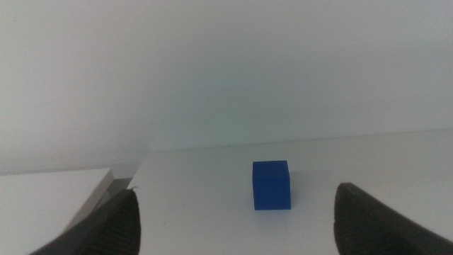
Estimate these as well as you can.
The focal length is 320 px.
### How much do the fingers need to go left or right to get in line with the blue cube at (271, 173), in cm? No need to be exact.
Right: 6 centimetres

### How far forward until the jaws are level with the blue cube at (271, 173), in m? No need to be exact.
0.29 metres

